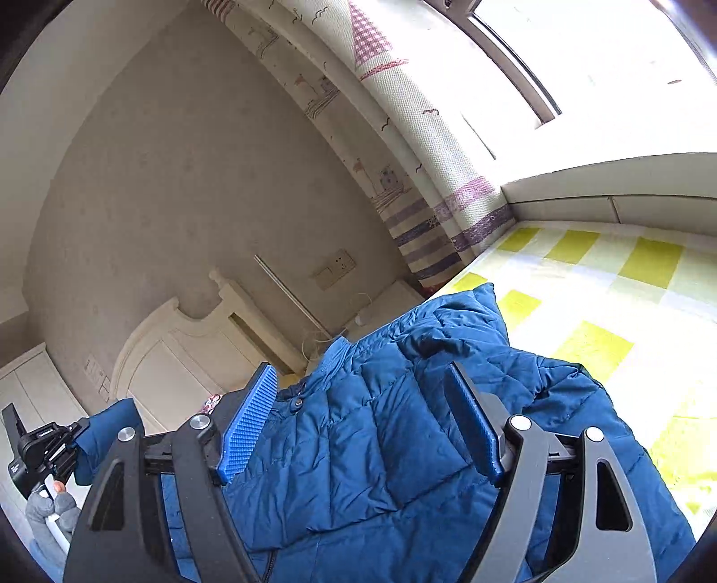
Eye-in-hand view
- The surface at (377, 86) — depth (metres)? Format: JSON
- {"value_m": 0.315}
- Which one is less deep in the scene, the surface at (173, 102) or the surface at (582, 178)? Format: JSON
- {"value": "surface at (582, 178)"}
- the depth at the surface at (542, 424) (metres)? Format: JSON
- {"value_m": 0.108}
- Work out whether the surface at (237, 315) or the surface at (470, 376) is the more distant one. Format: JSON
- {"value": "surface at (237, 315)"}
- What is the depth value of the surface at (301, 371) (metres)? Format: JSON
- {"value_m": 1.103}
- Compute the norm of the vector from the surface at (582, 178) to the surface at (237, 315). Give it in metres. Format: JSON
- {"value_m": 1.190}
